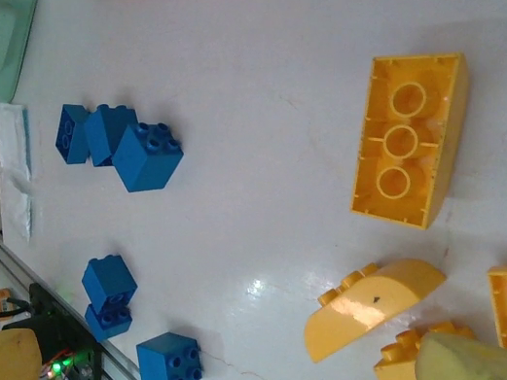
the yellow arch at 371,304 measured width: 2.3 centimetres
the yellow arch at 371,304 end-to-end length: 6.3 centimetres
distance between the yellow brick at 409,140 and the yellow arch at 371,304: 6.8 centimetres
the yellow brick at 409,140 real-world length: 6.3 centimetres
